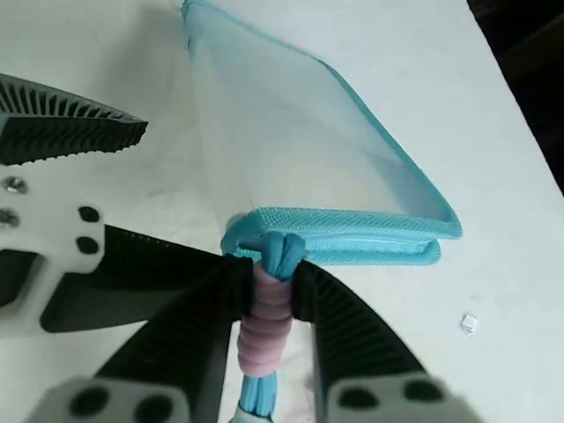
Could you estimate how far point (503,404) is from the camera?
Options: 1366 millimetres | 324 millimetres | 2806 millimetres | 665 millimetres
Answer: 324 millimetres
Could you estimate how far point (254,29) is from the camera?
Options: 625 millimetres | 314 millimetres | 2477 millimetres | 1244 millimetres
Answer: 314 millimetres
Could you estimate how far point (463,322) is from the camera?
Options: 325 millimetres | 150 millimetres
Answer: 325 millimetres
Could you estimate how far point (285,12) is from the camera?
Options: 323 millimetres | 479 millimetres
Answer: 323 millimetres
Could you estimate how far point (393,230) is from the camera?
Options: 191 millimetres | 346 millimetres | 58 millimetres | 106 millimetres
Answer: 191 millimetres
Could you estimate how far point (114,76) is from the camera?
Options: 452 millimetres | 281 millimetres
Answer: 281 millimetres
